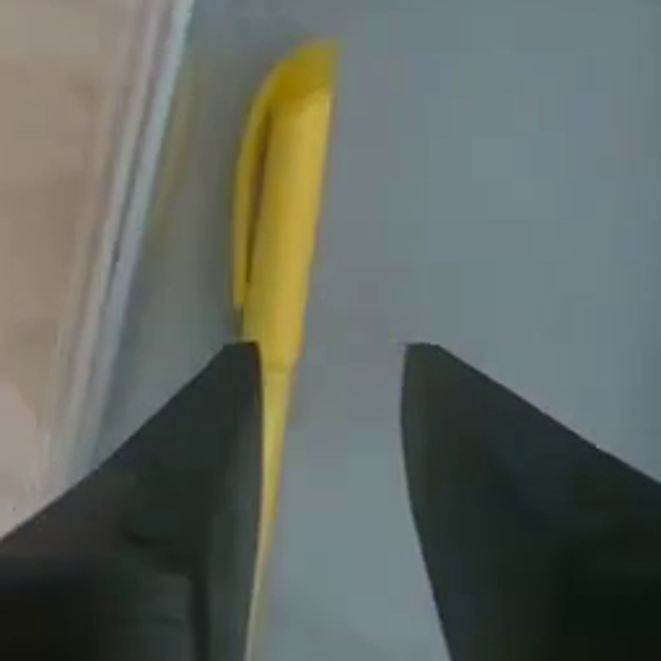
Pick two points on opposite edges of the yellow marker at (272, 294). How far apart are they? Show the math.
Physical span ≈ 1.5 cm
Edges: (233, 290), (308, 299)
Span in pixels = sqrt((308 - 233)^2 + (299 - 290)^2) = 76 px
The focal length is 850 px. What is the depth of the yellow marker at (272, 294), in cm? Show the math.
Distance = focal length * physical span / span in pixels = 850 * 1.5 / 76 = 16.8 cm
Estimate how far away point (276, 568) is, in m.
0.173
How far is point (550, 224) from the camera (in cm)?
18.0
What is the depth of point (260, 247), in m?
0.158
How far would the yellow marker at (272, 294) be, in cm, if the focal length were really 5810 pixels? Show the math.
Distance = focal length * physical span / span in pixels = 5810 * 1.5 / 76 = 114.7 cm
